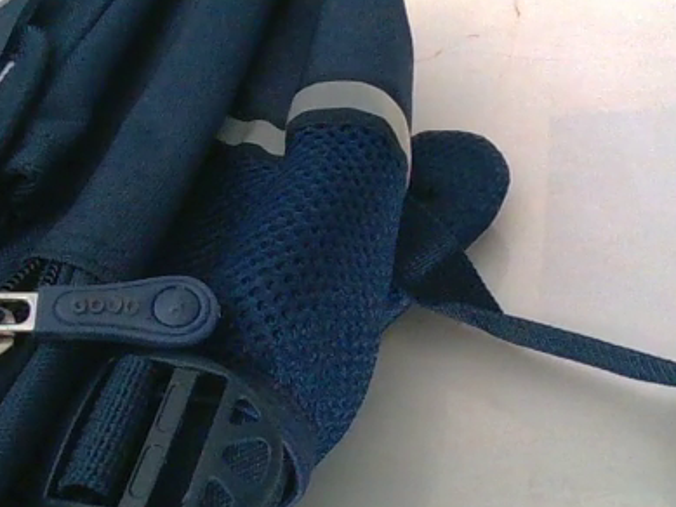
Camera distance of the spot at pixel (238, 349)? Roughly is fine.
=> 12 centimeters
For this image, is the camera closer to the thin strap at pixel (626, 356) or not, when compared with the black buckle at pixel (157, 459)? Yes or no?
=> No
The spot at pixel (490, 99) and the spot at pixel (193, 263): which one is nearer to the camera?
=> The spot at pixel (193, 263)
Checking: how far is the spot at pixel (331, 358) from my camera right now? Roughly is fine.
=> 13 centimeters
distance camera the spot at pixel (294, 235)
Roughly is fine.
=> 13 centimeters
Say the depth of the spot at pixel (209, 52). Roughly is fine.
=> 17 centimeters
How far away from the viewer does the spot at pixel (96, 127) sit? Roughly is fine.
=> 16 centimeters
